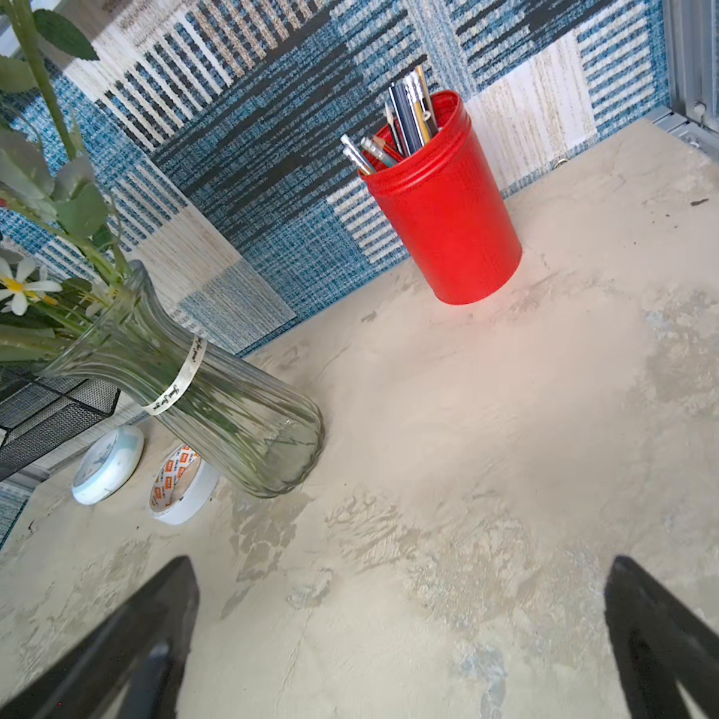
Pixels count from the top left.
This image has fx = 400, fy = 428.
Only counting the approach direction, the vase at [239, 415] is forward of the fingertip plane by 22 cm.
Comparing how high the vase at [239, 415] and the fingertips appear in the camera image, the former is higher.
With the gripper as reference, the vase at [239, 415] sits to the left.
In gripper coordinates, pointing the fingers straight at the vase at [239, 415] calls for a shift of 15 cm to the left and 10 cm down.
